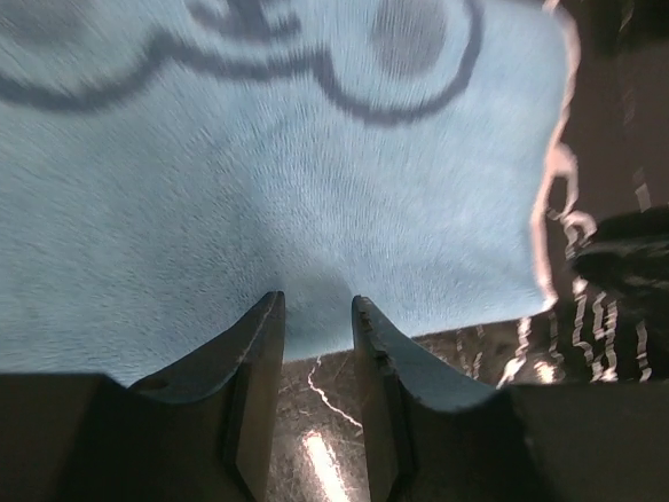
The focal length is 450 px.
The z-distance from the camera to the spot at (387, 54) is 5.5 in.
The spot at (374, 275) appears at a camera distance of 6.3 in.
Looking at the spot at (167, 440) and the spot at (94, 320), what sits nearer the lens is the spot at (167, 440).
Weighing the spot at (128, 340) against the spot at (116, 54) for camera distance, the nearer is the spot at (116, 54).
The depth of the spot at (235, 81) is 5.0 in.
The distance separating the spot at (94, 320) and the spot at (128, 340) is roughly 0.5 in.
